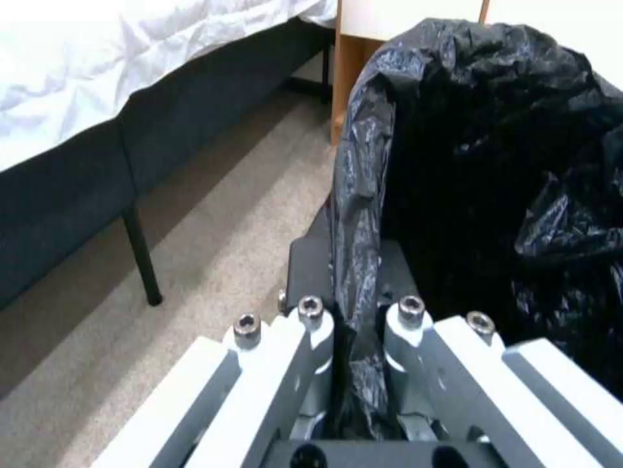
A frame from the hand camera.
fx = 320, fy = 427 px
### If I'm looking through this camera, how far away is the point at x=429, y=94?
Approx. 143 mm

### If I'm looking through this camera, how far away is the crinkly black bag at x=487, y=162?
Approx. 179 mm

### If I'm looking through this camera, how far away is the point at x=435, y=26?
Approx. 146 mm

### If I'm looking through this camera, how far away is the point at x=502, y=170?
Approx. 182 mm

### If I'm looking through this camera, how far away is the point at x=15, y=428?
Approx. 481 mm

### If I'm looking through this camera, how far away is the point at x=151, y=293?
Approx. 631 mm

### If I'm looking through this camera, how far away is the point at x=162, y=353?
Approx. 573 mm

